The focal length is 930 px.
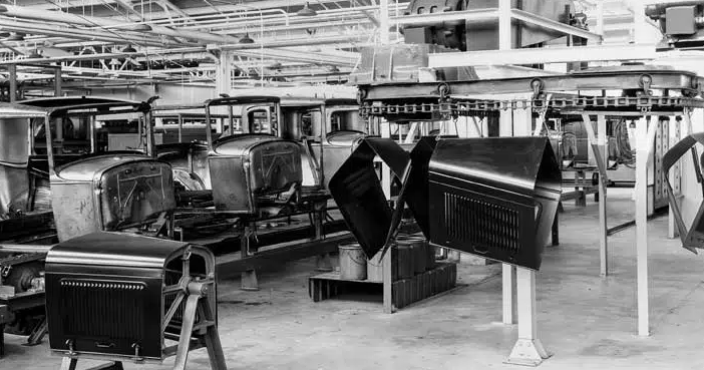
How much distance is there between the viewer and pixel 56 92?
1494 cm

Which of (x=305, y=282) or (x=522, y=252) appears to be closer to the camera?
(x=522, y=252)

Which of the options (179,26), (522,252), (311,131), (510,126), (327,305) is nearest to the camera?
(522,252)

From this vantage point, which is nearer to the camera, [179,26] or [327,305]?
[327,305]

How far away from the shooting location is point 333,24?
1965 centimetres

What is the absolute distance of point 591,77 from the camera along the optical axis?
6.16m

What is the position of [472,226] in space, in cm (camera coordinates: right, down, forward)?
(80, 27, 620)

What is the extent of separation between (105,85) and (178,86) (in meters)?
3.83

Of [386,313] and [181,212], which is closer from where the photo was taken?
[386,313]

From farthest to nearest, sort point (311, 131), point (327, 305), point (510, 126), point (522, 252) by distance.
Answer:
1. point (311, 131)
2. point (327, 305)
3. point (510, 126)
4. point (522, 252)

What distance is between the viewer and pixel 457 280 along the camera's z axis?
1042cm

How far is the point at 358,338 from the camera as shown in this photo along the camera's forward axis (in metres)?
7.45

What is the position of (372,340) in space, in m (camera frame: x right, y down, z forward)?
(0.16, 1.22, 7.36)

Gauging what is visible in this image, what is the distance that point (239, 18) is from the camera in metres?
20.8

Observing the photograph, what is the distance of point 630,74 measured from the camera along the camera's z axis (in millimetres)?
6044

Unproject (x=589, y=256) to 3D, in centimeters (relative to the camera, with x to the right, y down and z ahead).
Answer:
(313, 94, 1236)

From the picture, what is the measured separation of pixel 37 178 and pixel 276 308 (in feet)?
8.12

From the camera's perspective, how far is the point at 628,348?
704 centimetres

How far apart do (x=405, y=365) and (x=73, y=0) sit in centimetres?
1528

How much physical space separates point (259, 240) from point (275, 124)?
1.55 m

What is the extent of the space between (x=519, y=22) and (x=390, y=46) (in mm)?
1039

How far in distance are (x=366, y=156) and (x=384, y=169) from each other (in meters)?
1.88

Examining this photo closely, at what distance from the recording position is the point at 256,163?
1046 centimetres
